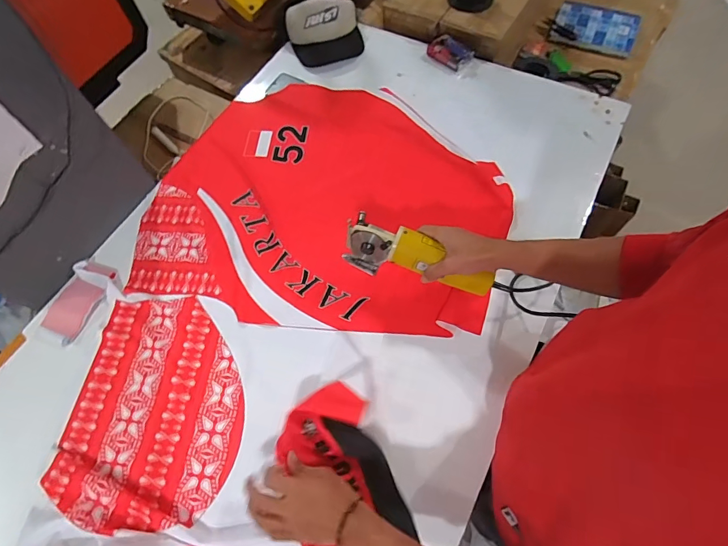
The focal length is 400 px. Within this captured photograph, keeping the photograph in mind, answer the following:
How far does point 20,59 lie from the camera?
544mm

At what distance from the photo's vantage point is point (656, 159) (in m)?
1.867

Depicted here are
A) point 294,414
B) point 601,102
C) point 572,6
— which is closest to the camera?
point 294,414

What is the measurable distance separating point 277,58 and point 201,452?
0.858 meters

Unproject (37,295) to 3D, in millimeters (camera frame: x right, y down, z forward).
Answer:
(-571, 40, 701)

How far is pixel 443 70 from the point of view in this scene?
896mm

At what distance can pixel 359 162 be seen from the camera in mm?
817

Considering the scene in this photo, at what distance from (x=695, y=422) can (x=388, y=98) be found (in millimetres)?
812

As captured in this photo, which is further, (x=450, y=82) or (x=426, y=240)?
(x=450, y=82)

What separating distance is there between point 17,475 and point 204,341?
12.80 inches

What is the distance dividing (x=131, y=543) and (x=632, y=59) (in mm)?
1381

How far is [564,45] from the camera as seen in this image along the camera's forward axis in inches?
39.57

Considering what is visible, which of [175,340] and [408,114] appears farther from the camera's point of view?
[408,114]

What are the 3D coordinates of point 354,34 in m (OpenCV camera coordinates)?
(-0.023, -0.578, 0.973)

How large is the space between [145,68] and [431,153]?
3.485 ft

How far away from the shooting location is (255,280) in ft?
2.383

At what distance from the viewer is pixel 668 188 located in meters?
1.877

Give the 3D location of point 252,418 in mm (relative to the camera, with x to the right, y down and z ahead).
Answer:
(-176, 228, 631)

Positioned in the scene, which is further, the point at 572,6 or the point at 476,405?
the point at 572,6

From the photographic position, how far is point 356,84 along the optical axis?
3.034 feet

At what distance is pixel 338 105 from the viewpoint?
2.953 ft

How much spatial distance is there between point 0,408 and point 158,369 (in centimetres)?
25.6

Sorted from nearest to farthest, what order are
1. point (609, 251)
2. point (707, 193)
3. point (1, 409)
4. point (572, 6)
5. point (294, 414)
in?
point (609, 251)
point (294, 414)
point (1, 409)
point (572, 6)
point (707, 193)
